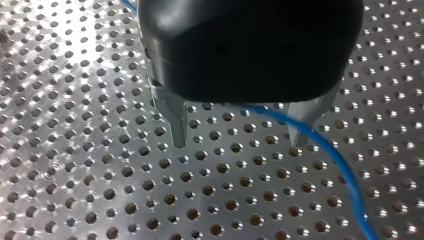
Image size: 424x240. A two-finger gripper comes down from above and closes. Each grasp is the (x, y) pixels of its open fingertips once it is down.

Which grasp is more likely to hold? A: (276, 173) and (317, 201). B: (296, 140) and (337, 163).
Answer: B

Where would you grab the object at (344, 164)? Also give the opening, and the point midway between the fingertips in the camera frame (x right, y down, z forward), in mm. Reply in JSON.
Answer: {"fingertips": [[305, 159], [336, 139]], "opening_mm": 29, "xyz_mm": [79, 15, 226]}

